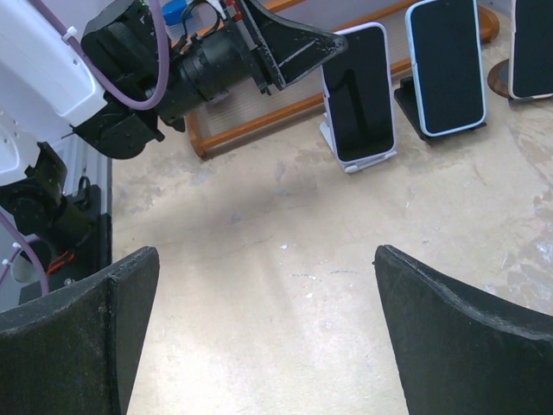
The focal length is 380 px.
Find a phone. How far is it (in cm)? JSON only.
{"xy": [442, 23], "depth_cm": 41.1}
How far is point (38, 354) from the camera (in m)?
0.072
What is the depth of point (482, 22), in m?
0.563
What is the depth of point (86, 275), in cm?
48.8
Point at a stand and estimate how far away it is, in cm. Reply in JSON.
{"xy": [404, 94], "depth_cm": 53.9}
